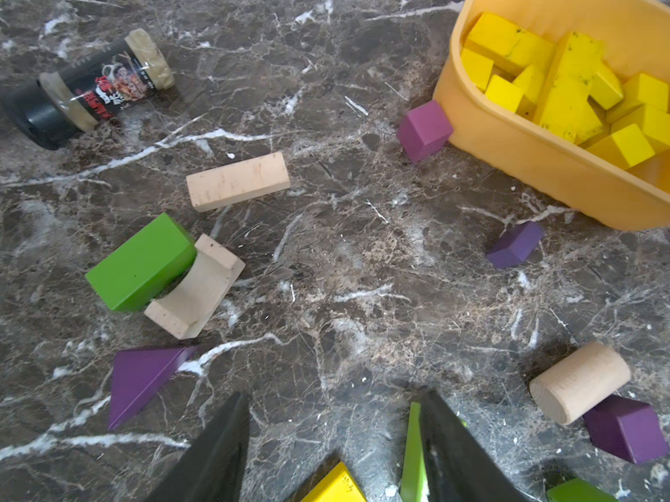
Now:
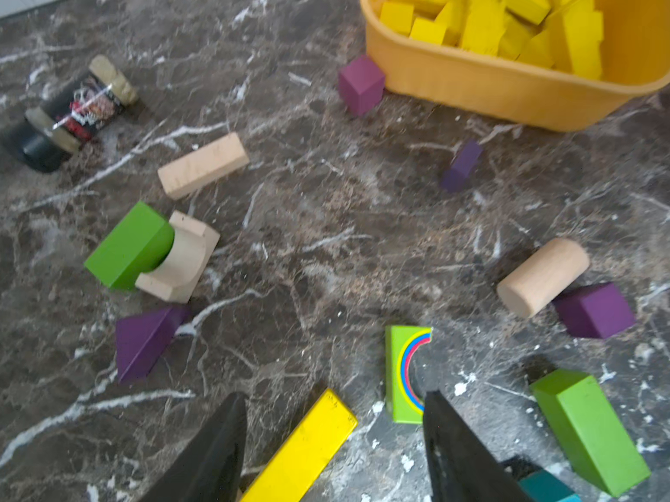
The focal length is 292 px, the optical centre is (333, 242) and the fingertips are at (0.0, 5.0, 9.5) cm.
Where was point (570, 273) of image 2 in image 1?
[611, 387]
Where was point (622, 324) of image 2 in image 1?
[654, 453]
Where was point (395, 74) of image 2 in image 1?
[461, 128]
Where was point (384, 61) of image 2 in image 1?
[453, 113]
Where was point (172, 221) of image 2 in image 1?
[199, 246]
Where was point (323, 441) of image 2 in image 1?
out of view
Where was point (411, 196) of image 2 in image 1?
[456, 263]
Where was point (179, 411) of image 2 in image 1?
[170, 462]
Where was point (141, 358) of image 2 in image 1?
[138, 400]
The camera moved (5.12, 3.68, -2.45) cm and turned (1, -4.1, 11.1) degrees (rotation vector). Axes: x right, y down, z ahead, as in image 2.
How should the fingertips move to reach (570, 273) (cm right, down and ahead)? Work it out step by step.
Same point in image 1: (611, 387)
Lens distortion: small
Without the rotation = (611, 387) rotated by (-1, 4.1, -11.1) degrees = (682, 342)
Parallax in x = 682 - 570 = 112 px
Pixels from centre = 682 - 333 = 349 px
Depth = (focal length * move right - pixels from centre * move ahead) / parallax = (292 * 5.12 - 349 * (-2.45)) / 112 = (1495.04 - (-855.05)) / 112 = 2350.09 / 112 = 21.0 cm
Right of the camera ≈ 17.1 cm
Down from the camera ≈ 2.1 cm
From the fingertips = (right, down, depth) - fingertips = (17.1, 2.1, 21.0) - (0.0, 5.0, 9.5) = (17.1, -2.9, 11.5) cm
Would the fingertips close on that exact spot? no
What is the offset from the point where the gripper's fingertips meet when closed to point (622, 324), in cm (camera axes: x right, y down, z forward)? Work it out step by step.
Same point in image 1: (654, 453)
Lens distortion: small
Without the rotation = (654, 453) rotated by (-1, 4.1, -11.1) degrees = (749, 406)
Parallax in x = 749 - 622 = 127 px
Pixels from centre = 749 - 333 = 416 px
Depth = (focal length * move right - pixels from centre * move ahead) / parallax = (292 * 5.12 - 416 * (-2.45)) / 127 = (1495.04 - (-1019.2)) / 127 = 2514.24 / 127 = 19.8 cm
Right of the camera ≈ 19.7 cm
Down from the camera ≈ 5.2 cm
From the fingertips = (right, down, depth) - fingertips = (19.7, 5.2, 19.8) - (0.0, 5.0, 9.5) = (19.7, 0.2, 10.3) cm
Would the fingertips close on that exact spot? no
